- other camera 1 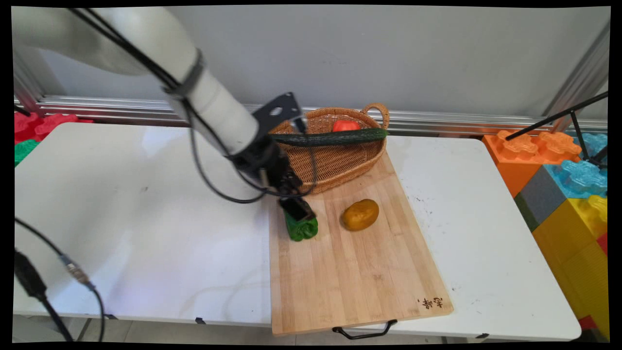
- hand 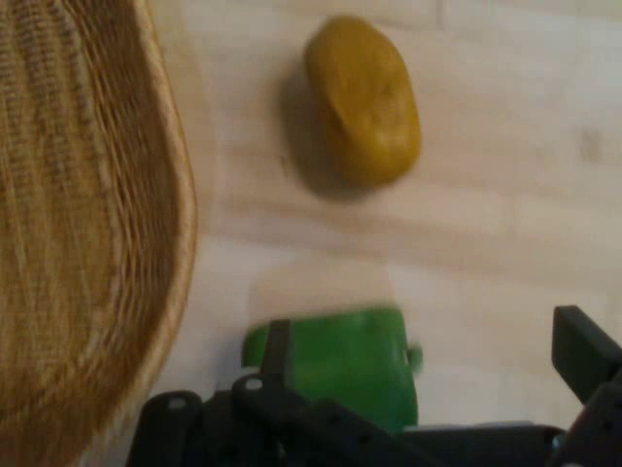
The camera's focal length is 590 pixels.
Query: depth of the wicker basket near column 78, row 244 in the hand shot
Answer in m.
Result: ~0.313m
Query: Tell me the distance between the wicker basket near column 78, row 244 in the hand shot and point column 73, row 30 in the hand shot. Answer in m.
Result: ~0.125m
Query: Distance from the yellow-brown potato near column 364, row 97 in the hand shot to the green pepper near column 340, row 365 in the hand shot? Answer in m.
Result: ~0.132m
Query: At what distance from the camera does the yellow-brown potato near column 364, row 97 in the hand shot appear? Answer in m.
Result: ~0.295m
